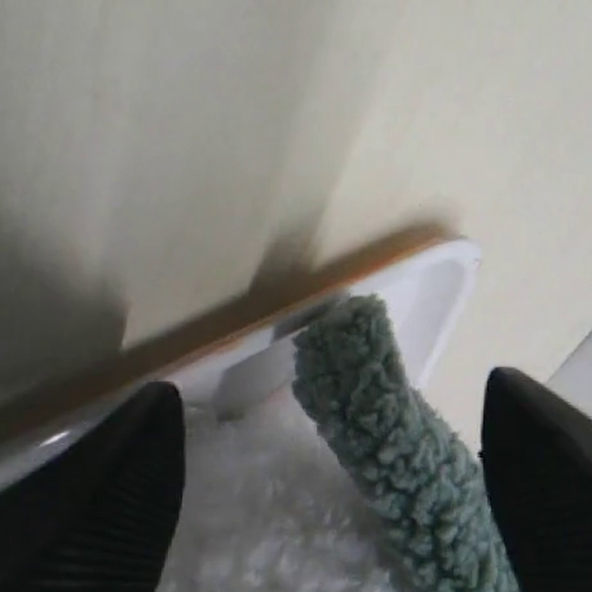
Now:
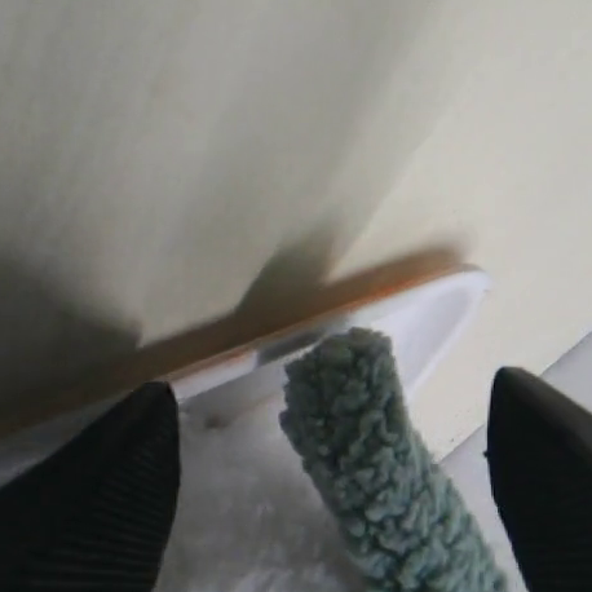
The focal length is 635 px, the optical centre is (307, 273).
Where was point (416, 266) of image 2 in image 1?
[406, 241]
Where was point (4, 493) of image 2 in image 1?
on the gripper
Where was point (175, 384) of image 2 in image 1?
[191, 363]
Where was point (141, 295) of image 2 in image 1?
[150, 283]
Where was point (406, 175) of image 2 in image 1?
[375, 155]
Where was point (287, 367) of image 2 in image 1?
[295, 338]
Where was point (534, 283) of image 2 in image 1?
[534, 251]
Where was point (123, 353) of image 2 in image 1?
[143, 339]
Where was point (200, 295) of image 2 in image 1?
[204, 281]
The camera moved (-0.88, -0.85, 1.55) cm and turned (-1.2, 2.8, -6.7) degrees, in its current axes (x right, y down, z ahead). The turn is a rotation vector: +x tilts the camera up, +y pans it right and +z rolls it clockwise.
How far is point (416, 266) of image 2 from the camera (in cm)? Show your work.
In image 1: (406, 241)
Lens distortion: small
Corrected for the turn = (406, 241) rotated by (1.2, -2.8, 6.7) degrees = (378, 238)
Shift in x = 378 − 416 = -38 px
Pixels from centre = 378 − 307 = 71 px
Depth = (focal length × move right − pixels from centre × move ahead) ÷ shift = (635 × (-0.88) − 71 × 1.55) ÷ (-38) = (-558.8 − 110.05) ÷ (-38) = -668.85 ÷ (-38) = 17.6 cm
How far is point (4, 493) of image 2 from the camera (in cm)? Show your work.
In image 1: it moves with the camera, so can't triangulate
Depth ≈ 7.9 cm
